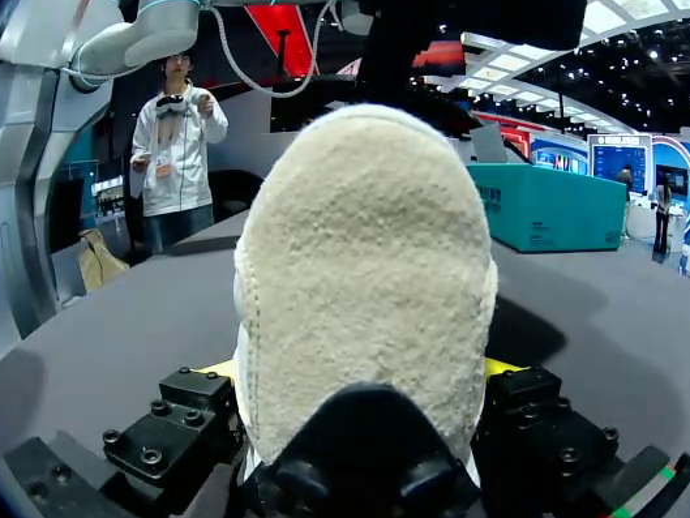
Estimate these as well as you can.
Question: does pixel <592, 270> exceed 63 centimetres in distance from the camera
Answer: no

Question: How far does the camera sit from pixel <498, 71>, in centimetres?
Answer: About 451.3 centimetres.

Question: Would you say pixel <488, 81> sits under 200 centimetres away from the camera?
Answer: no

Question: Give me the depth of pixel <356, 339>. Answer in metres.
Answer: About 0.056 metres.

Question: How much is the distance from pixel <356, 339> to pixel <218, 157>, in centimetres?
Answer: About 291.1 centimetres apart.

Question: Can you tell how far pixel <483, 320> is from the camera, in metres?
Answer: Around 0.062 metres.

